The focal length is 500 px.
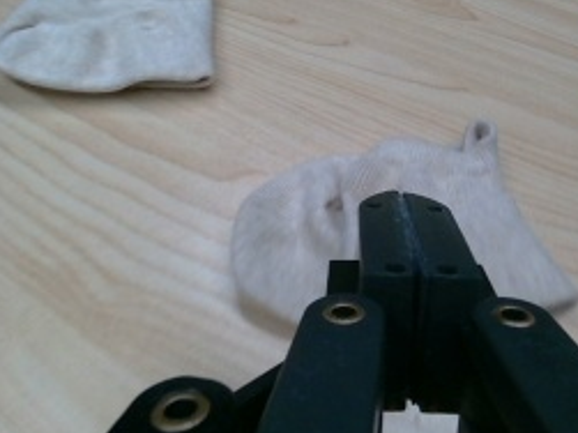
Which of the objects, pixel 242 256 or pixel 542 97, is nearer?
pixel 242 256

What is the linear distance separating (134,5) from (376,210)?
7.48 inches

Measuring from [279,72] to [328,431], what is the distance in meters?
0.21

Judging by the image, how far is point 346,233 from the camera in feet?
0.55

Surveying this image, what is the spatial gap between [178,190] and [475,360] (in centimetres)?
15.0

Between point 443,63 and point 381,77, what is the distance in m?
0.04

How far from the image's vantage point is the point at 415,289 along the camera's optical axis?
76mm

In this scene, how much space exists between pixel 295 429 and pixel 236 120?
18.1cm

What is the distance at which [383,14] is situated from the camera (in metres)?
0.27

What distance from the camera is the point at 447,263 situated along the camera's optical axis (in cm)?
7.5

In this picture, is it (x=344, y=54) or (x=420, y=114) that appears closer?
(x=420, y=114)

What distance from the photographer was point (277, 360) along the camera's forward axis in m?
0.15

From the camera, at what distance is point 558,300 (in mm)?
144

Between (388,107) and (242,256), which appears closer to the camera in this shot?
(242,256)

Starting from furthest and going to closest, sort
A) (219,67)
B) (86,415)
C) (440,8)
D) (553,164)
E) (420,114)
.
(440,8) > (219,67) > (420,114) > (553,164) > (86,415)

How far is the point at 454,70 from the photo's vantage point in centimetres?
23.7

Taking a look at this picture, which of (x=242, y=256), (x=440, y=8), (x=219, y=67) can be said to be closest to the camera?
(x=242, y=256)

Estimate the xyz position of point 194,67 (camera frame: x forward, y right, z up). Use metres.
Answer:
(0.219, -0.039, 0.063)

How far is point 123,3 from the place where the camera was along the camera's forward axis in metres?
0.24

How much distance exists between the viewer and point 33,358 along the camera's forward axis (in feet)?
0.52

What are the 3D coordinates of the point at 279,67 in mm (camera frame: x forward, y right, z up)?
(240, -3, 70)

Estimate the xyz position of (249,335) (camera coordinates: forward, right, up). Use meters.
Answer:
(0.159, -0.012, -0.037)

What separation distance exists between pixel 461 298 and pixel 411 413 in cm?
8.2
